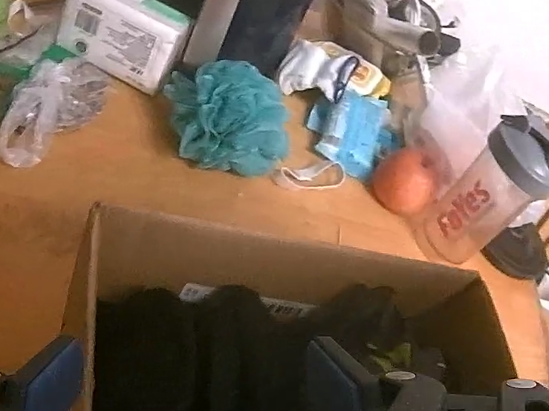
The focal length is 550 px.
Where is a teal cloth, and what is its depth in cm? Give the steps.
Position in the image: (226, 113)
Endpoints: (214, 61), (243, 175)
Span in pixels = √((243 − 214)² + (175 − 61)²) = 118 px
Real span ≈ 11.6 cm
Depth = focal length × real span ÷ span in pixels = 550 × 11.6 ÷ 118 = 54.1 cm
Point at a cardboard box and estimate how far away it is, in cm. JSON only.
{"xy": [131, 251], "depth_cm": 29.3}
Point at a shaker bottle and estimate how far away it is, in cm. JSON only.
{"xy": [524, 160], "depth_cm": 46.1}
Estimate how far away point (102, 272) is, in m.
0.301
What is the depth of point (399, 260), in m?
0.316
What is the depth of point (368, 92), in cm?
68.9
